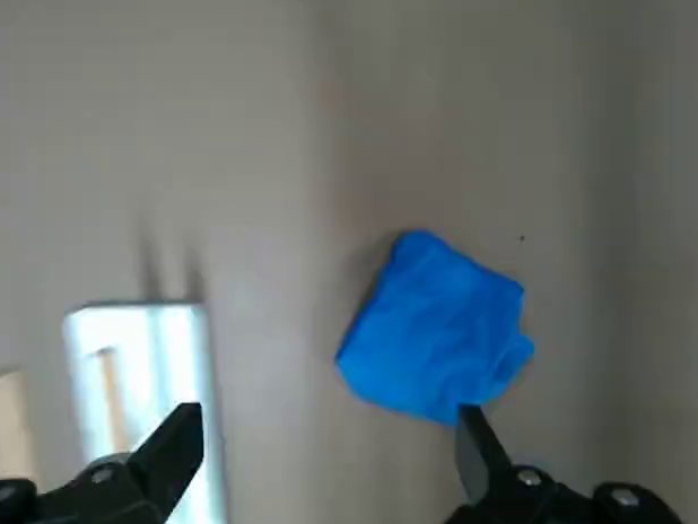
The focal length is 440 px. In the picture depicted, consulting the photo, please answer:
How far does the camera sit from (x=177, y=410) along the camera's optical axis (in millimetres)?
133

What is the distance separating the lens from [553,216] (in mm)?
337

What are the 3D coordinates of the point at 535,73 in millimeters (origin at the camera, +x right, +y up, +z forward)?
(137, 138, 319)

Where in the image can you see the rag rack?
(151, 354)

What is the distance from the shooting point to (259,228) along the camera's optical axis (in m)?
0.336

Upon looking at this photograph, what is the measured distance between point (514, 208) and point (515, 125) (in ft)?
0.201

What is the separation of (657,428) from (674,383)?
0.043 m

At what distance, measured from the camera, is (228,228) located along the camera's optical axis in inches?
13.22

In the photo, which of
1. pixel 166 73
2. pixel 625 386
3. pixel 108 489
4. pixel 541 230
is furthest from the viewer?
pixel 625 386

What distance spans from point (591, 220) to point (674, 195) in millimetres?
67

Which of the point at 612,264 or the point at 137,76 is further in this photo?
the point at 612,264

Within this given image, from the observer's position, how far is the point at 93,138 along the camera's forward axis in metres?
0.324

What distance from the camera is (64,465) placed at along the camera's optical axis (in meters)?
0.369

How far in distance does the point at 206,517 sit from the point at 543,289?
339mm

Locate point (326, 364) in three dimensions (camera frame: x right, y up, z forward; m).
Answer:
(-0.018, -0.083, 0.356)

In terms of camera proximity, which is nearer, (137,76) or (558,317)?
(137,76)

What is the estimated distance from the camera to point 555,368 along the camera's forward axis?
1.173ft

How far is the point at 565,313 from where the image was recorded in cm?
35.0
